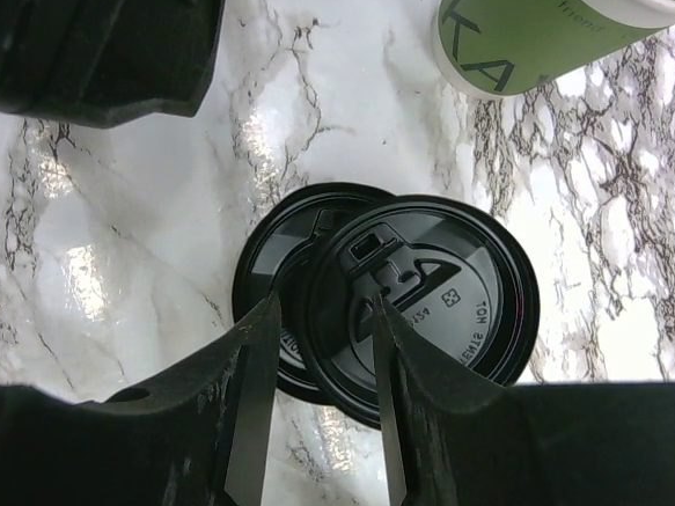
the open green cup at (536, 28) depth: 16.4 centimeters
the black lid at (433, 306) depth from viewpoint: 17.4 centimeters
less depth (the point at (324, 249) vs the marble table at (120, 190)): the point at (324, 249)
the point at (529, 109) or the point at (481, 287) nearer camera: the point at (481, 287)
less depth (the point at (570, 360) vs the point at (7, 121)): the point at (7, 121)
